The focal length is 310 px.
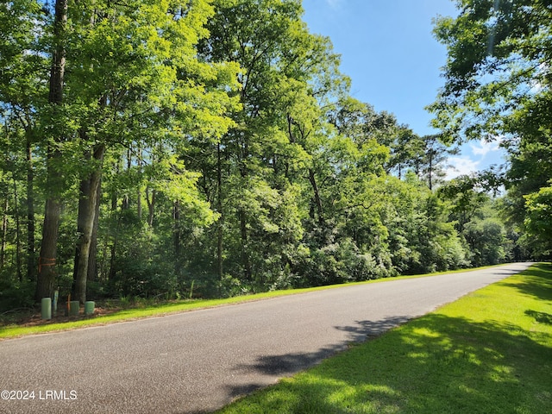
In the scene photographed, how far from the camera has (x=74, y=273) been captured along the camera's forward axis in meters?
12.6

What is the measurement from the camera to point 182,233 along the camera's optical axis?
19.6 meters

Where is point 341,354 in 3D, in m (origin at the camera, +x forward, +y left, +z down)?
(5.60, -1.19, 2.65)

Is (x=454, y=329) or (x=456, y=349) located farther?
(x=454, y=329)

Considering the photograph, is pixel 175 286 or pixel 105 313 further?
pixel 175 286

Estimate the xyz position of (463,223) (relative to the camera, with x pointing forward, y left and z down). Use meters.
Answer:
(54.09, -32.68, 2.93)

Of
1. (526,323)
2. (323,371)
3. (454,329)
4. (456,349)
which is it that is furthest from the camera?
(526,323)

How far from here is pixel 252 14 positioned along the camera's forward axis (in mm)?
19125

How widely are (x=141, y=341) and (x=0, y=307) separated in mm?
8813

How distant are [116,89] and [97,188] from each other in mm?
3717

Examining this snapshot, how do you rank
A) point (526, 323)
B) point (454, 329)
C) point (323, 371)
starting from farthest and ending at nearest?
point (526, 323), point (454, 329), point (323, 371)

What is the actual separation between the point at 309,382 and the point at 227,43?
19944 mm

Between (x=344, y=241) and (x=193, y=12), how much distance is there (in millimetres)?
17507

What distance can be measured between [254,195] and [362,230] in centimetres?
1245

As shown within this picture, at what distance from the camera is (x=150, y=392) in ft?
13.3

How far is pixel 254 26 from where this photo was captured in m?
19.5

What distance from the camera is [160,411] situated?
357 cm

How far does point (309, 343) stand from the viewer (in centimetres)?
625

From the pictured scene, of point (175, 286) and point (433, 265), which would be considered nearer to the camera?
point (175, 286)

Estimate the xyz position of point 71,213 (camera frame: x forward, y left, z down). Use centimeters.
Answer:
(1827, 1205, 38)

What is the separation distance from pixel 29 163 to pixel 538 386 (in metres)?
19.3

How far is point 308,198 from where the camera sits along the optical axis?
26.1m

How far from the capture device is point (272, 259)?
18.2m
